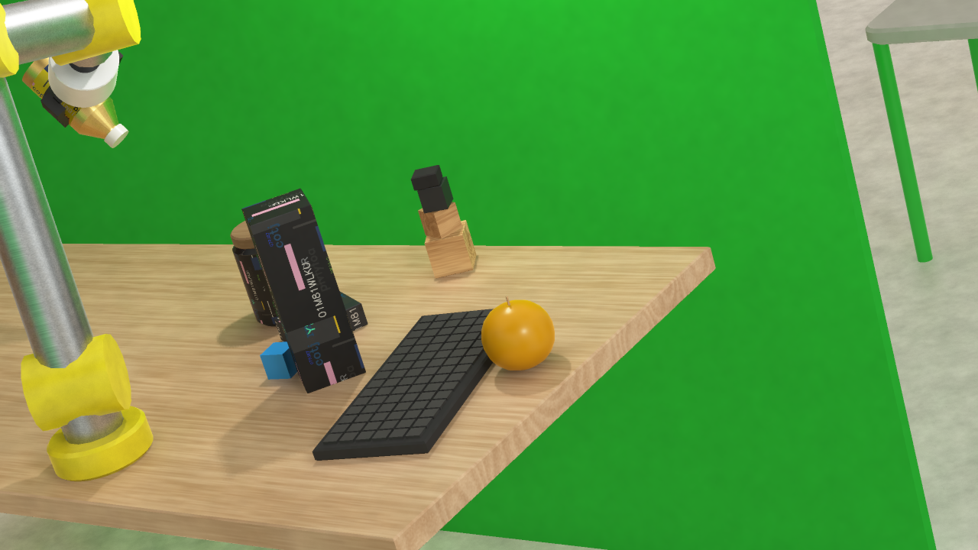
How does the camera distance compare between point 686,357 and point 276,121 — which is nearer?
point 686,357

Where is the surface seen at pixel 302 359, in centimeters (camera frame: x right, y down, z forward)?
(-20.3, 9.2, 220.2)

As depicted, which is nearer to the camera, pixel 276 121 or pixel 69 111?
pixel 69 111

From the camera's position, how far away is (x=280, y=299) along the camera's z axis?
2.175 m

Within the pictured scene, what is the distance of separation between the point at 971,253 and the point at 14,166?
211.9 cm

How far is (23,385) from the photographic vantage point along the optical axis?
2139 mm

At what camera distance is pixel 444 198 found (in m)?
2.393

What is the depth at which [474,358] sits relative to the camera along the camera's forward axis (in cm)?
213.9

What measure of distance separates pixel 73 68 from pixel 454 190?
0.716m

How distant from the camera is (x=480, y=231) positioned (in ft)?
9.597

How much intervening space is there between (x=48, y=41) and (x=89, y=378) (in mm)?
363

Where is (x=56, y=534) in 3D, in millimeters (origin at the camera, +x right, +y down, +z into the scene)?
(-786, 472, 3665)

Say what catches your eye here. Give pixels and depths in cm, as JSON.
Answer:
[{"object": "block", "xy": [441, 221], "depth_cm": 240.6}]

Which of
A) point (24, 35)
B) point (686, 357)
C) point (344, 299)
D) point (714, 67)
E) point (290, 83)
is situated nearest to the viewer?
point (24, 35)

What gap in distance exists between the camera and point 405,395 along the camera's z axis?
82.70 inches

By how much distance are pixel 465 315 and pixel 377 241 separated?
81.8 cm

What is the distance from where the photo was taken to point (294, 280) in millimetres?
2173

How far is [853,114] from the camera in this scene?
178.75 inches
